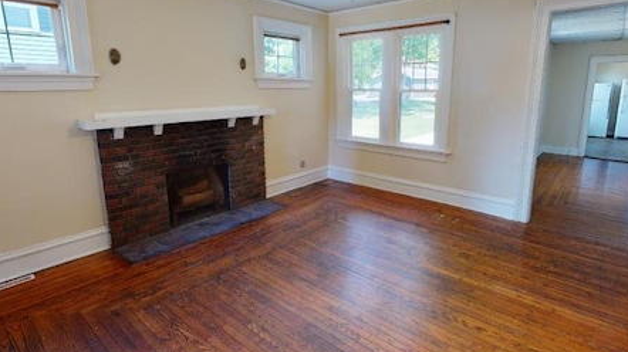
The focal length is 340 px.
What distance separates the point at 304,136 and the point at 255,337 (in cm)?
308

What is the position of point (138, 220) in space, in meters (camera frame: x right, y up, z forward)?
(-1.59, -0.39, 3.29)

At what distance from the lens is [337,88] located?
15.8 ft

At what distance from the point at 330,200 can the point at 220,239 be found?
148 cm

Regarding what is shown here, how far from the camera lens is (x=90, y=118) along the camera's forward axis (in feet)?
9.47

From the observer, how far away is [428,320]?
217 cm

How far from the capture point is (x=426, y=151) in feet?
13.5

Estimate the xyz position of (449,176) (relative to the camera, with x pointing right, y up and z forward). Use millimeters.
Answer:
(1675, 4, 4007)

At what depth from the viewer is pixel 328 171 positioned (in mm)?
5296

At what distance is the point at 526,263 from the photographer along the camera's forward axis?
274 centimetres

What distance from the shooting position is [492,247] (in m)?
3.01

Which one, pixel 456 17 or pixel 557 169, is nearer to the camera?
pixel 456 17

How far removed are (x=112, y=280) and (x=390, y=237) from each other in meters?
2.33

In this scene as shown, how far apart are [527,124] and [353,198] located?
2179 millimetres

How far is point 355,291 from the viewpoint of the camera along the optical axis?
98.3 inches

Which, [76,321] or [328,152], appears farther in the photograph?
[328,152]

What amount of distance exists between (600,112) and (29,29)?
471 inches

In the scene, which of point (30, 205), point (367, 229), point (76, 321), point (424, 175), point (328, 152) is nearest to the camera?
point (76, 321)

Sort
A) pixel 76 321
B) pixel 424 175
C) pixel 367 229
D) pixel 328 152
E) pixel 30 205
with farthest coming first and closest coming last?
pixel 328 152, pixel 424 175, pixel 367 229, pixel 30 205, pixel 76 321

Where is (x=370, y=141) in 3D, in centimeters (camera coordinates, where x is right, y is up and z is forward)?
(82, 51, 467)

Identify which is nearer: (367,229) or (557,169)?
(367,229)

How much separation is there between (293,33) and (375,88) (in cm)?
131

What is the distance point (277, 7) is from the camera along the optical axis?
158 inches
